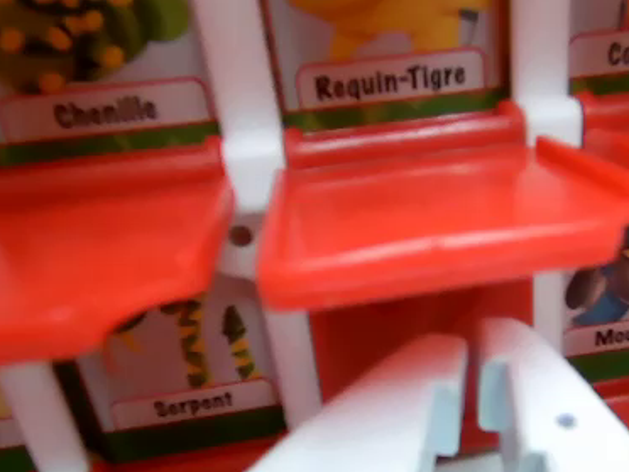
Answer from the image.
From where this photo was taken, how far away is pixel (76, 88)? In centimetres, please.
Approx. 6.8 cm.

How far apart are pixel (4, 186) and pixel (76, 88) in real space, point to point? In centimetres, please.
Approx. 1.3 cm.

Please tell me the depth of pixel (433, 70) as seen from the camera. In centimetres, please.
Approx. 6.7 cm.

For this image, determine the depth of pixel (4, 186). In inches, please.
Approx. 2.5 in.

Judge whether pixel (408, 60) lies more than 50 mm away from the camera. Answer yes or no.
Yes.

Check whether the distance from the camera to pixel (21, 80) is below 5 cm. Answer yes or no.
No.

